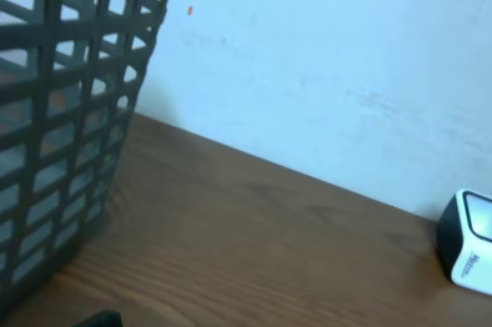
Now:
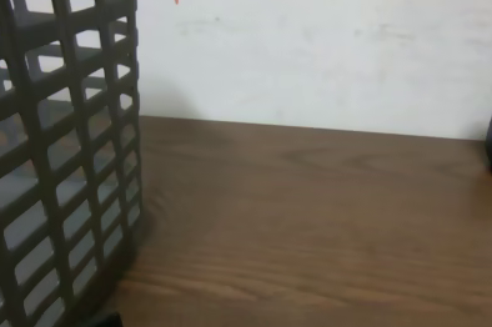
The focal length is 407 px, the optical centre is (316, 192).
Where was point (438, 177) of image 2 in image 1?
[389, 246]
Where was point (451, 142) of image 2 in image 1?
[408, 217]
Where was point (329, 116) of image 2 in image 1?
[302, 160]
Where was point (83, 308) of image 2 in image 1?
[13, 296]
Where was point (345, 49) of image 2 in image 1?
[334, 104]
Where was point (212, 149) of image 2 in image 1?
[183, 160]
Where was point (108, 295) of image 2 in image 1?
[40, 286]
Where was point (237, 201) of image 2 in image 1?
[196, 220]
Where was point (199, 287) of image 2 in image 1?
[137, 300]
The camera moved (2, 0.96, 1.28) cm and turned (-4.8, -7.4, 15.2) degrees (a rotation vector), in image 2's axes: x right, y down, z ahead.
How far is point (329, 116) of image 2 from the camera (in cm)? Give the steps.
In image 1: (302, 160)
Lens distortion: small
Without the rotation = (302, 160) rotated by (4.8, 7.4, -15.2) degrees = (342, 123)
Shift in x = 342 - 329 = 13 px
Pixels from centre = 342 - 316 = 26 px
Depth = (focal length × move right - pixels from centre × move ahead) / shift = (407 × 2 - 26 × 1.28) / 13 = (814 - 33.28) / 13 = 780.72 / 13 = 60.1 cm
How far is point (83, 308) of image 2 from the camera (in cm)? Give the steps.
In image 1: (13, 296)
Lens distortion: small
Without the rotation = (13, 296) rotated by (4.8, 7.4, -15.2) degrees = (122, 316)
Shift in x = 122 - 83 = 39 px
Pixels from centre = 122 - 316 = -194 px
Depth = (focal length × move right - pixels from centre × move ahead) / shift = (407 × 2 - (-194) × 1.28) / 39 = (814 - (-248.32)) / 39 = 1062.32 / 39 = 27.2 cm
